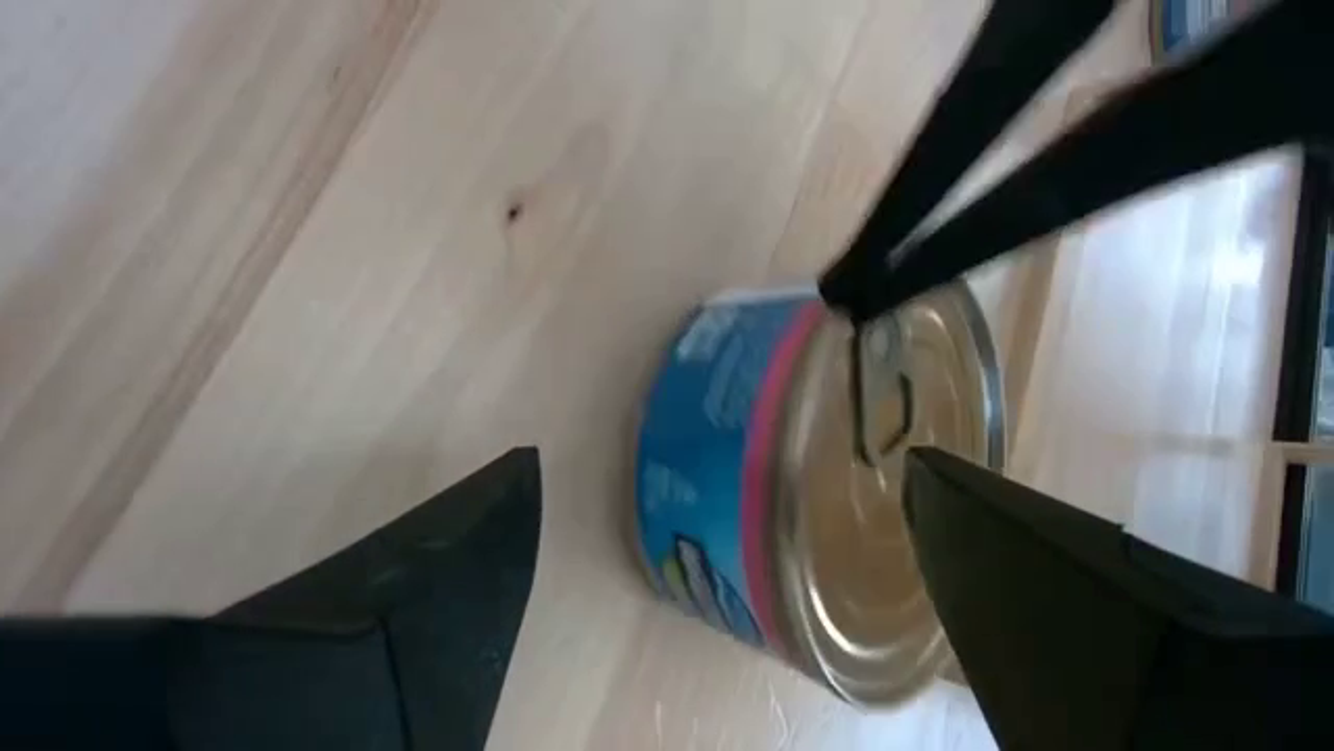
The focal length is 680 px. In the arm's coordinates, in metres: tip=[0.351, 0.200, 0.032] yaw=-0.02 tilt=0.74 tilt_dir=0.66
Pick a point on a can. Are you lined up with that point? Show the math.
Can: pixel (772, 530)
Where the gripper would land if it went straight down: (650, 479)
Error right in the picture ≈ 0.007 m
Error up in the picture ≈ -0.007 m
Picture right, in the arm's axes = (cos(yaw), sin(yaw)) = (cos(-0.02), sin(-0.02)) = (1.000, -0.020)
Picture up, in the arm's axes = (-sin(yaw), cos(yaw)) = (0.020, 1.000)
Move = error right * picture right + error up * picture up = 0.007 * (1.000, -0.020) + (-0.007) * (0.020, 1.000) = (0.007, -0.007) m
Goal = tip + move = (0.351, 0.200) + (0.007, -0.007) = (0.358, 0.193) m
Distance to move = sqrt(0.007^2 + (-0.007)^2) = 0.010 m
Lined up (within 0.02 m)? 0.010 < 0.02, so yes
